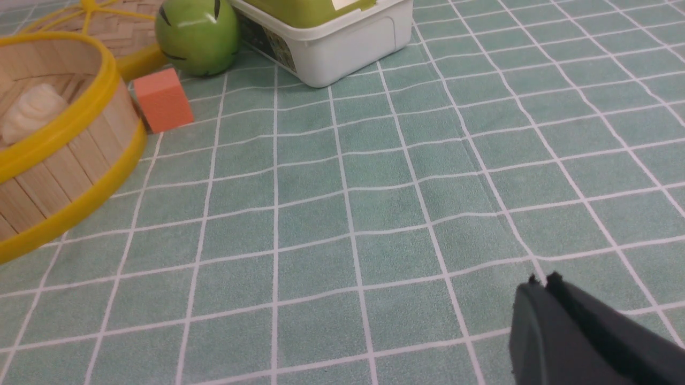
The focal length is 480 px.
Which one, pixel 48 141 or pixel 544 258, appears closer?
pixel 544 258

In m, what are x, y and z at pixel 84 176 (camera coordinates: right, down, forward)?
(-0.184, -0.017, 0.336)

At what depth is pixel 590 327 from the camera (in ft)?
0.297

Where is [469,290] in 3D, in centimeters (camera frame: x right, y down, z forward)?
(6.2, 4.8, 26.0)

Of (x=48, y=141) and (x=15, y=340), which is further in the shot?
(x=48, y=141)

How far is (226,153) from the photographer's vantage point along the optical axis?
37.8cm

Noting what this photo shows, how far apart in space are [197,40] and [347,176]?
0.670 ft

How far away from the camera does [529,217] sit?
292mm

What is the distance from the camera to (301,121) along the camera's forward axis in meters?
0.398

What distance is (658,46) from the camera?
411 millimetres

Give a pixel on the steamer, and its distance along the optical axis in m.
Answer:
[59,161], 0.317 m

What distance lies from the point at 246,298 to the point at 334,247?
0.194 ft

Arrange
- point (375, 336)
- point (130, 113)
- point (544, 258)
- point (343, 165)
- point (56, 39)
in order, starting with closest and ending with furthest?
point (375, 336) → point (544, 258) → point (343, 165) → point (130, 113) → point (56, 39)

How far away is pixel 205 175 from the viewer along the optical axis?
0.362 metres

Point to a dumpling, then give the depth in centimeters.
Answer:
[32,109], 36.9 centimeters

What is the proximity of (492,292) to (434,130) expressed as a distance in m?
0.149

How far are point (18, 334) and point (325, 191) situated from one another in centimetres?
19.8

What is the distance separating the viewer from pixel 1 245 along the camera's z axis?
313 mm

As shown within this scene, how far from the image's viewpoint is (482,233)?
0.287m
